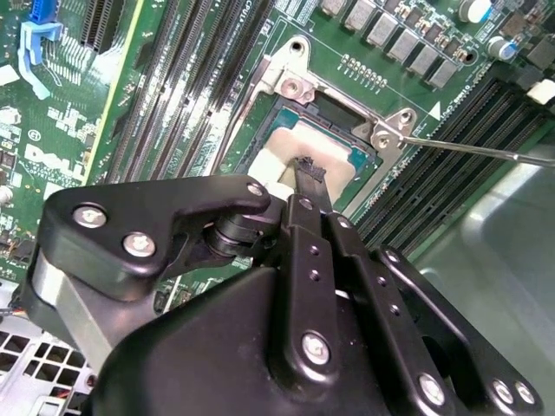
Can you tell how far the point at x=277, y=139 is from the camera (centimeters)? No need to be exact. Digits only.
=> 15
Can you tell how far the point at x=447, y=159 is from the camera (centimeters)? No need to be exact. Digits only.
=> 16
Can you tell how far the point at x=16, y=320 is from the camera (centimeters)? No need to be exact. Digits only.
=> 24
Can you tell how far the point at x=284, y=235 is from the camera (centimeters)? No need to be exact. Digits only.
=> 11
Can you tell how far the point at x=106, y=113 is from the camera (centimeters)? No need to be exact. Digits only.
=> 11
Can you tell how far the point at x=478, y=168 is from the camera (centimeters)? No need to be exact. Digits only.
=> 16
